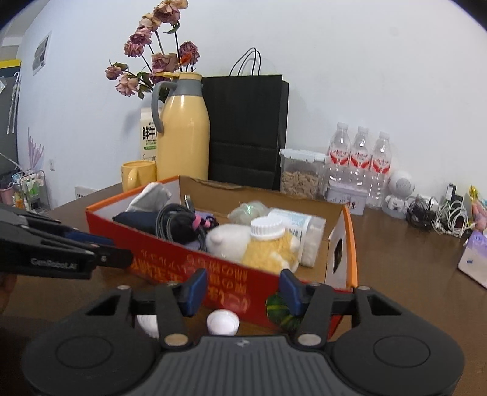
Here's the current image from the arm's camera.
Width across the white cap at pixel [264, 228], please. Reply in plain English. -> It measures about 3.9 cm.
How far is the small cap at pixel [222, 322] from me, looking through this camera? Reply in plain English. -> 19.2 cm, roughly.
